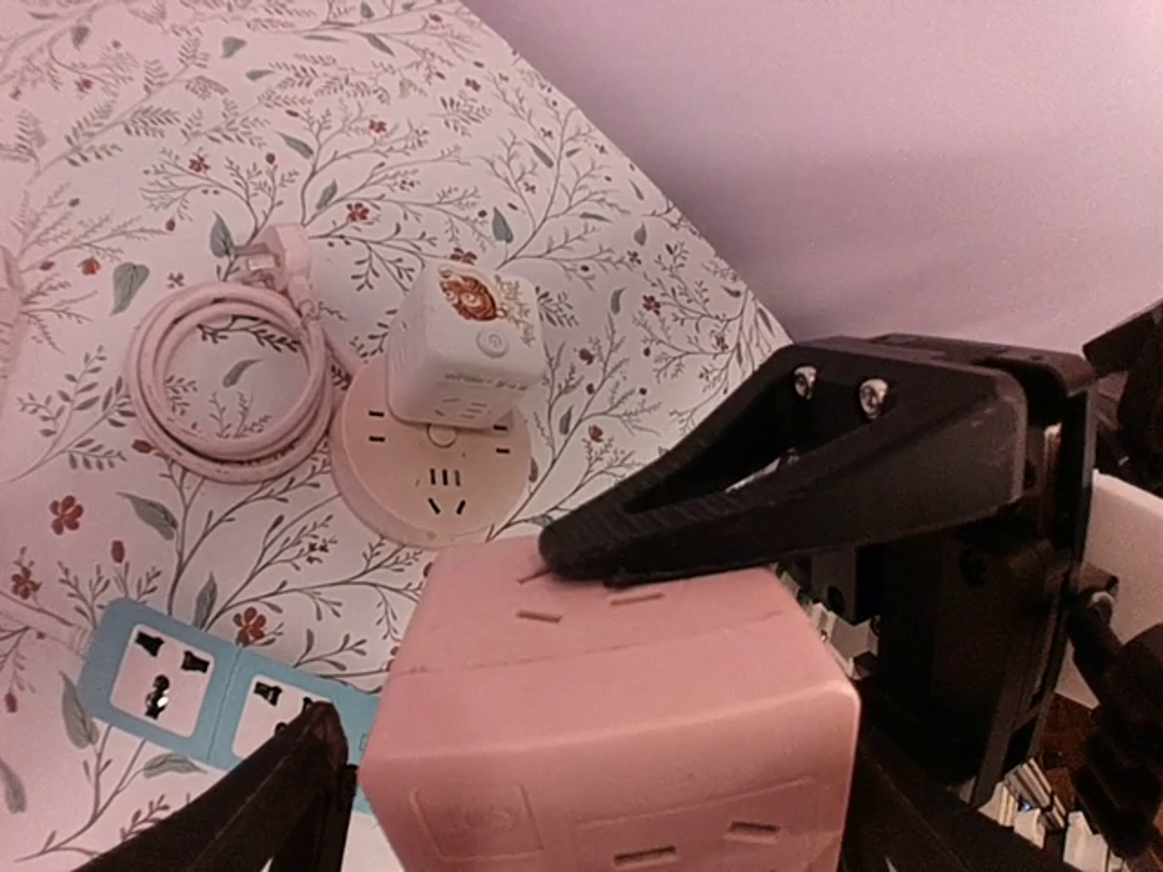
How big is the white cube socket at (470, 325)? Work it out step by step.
True span ≈ 7.5 cm
Endpoints: (458, 427), (477, 269)
Apparent span = sqrt((477 - 458)^2 + (427 - 269)^2) = 159 px
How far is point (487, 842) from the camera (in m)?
0.063
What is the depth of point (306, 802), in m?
0.076
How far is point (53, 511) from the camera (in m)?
0.197
